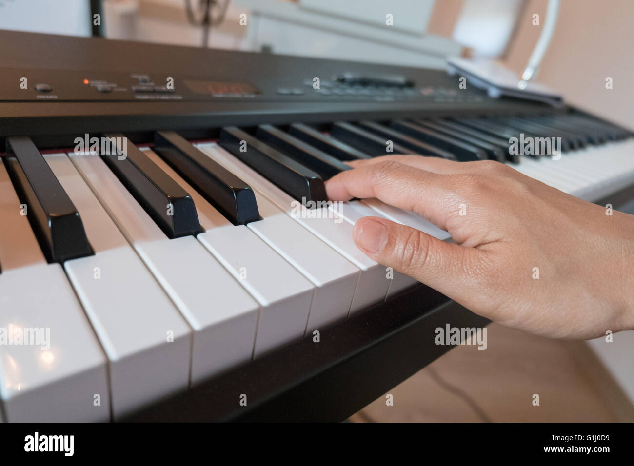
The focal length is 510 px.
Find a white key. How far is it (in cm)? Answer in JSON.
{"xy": [124, 306], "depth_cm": 20.7}
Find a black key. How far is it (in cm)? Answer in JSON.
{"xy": [274, 165], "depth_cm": 34.0}
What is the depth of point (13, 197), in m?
0.258
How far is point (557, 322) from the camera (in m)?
0.288
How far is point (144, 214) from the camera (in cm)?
26.9
